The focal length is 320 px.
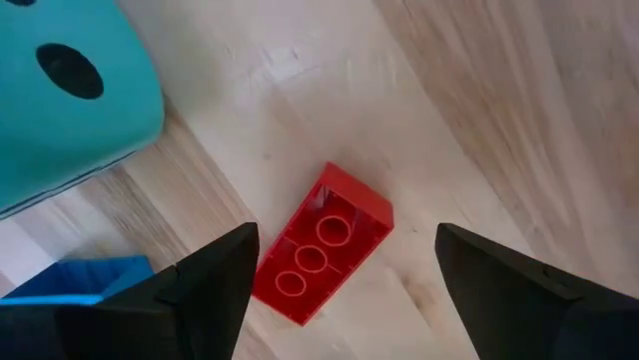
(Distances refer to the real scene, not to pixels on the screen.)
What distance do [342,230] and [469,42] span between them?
79mm

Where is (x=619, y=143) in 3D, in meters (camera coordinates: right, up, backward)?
(0.105, 0.014, -0.113)

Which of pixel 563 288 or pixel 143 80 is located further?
pixel 143 80

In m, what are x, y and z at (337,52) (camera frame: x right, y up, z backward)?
(0.006, 0.048, -0.118)

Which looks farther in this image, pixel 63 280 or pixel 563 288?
pixel 63 280

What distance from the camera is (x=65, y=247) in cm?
18.2

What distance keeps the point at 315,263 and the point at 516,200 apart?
84 mm

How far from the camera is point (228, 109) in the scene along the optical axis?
0.134 metres

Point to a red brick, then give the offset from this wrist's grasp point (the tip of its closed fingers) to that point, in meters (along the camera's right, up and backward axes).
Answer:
(321, 245), offset (-0.010, -0.005, -0.015)

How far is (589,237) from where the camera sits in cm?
12.7

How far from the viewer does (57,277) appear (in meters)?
0.175

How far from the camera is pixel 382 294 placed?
0.509ft

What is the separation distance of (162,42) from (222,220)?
80 millimetres

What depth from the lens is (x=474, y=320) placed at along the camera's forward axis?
3.37 inches

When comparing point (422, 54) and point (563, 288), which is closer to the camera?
point (563, 288)

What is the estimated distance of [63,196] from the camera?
16.8 centimetres

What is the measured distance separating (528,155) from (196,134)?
13.4 cm

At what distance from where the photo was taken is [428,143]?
0.125 metres
